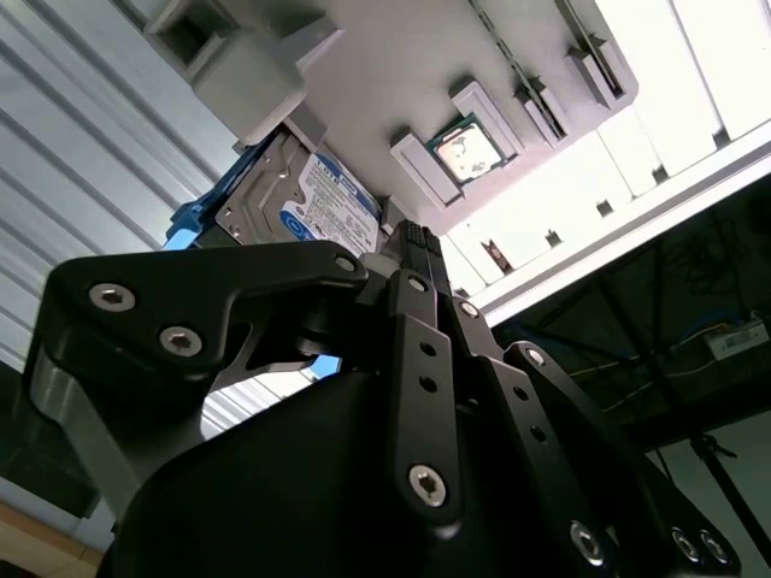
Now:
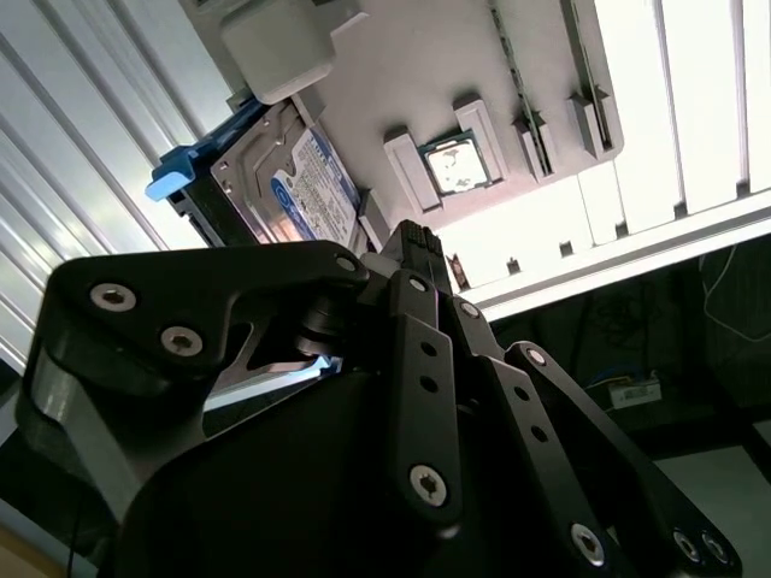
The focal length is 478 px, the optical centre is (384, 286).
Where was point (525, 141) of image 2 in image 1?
[529, 110]
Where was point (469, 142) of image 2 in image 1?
[473, 126]
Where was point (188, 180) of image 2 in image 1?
[196, 233]
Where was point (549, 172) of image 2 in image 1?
[563, 135]
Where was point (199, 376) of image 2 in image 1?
on the gripper
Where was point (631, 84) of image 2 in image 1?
[631, 22]
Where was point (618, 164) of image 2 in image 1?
[638, 107]
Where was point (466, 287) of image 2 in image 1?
[509, 269]
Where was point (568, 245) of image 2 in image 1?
[605, 203]
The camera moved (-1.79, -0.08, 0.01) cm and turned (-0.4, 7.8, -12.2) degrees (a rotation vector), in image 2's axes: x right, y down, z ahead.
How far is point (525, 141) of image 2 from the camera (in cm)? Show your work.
Match in image 1: (529, 110)
Lens distortion: small
Corrected for the turn = (529, 110) rotated by (0.4, -7.8, 12.2) degrees = (494, 139)
Disparity in x = 494 − 525 = -31 px
Pixels from centre = 494 − 384 = 110 px
Depth = (focal length × move right − pixels from centre × move ahead) / disparity = (478 × (-1.79) − 110 × 0.01) / (-31) = (-855.62 − 1.1) / (-31) = -856.72 / (-31) = 27.6 cm
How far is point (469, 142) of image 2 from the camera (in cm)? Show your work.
Match in image 1: (473, 126)
Lens distortion: small
Corrected for the turn = (473, 126) rotated by (0.4, -7.8, 12.2) degrees = (439, 141)
Disparity in x = 439 − 469 = -30 px
Pixels from centre = 439 − 384 = 55 px
Depth = (focal length × move right − pixels from centre × move ahead) / disparity = (478 × (-1.79) − 55 × 0.01) / (-30) = (-855.62 − 0.55) / (-30) = -856.17 / (-30) = 28.5 cm
